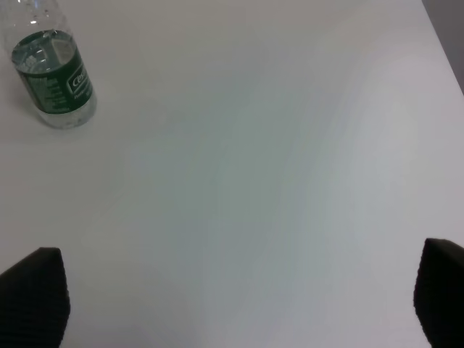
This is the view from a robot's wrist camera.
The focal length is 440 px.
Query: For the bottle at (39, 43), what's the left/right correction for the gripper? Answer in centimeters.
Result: left 16.5
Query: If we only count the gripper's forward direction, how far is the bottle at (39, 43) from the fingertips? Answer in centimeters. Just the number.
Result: 28.9
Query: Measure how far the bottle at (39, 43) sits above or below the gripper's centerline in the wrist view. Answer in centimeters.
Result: up 3.5
